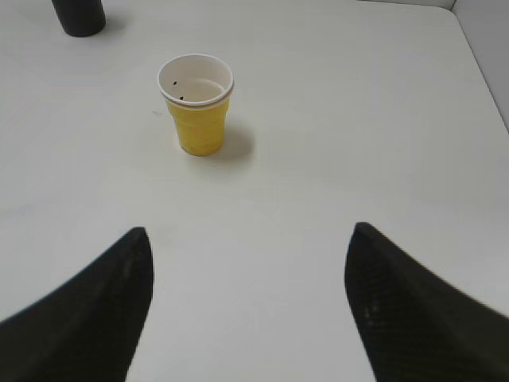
left or right the cup located at column 195, row 83 = left
the cup located at column 195, row 83 observed depth (cm) = 39.1
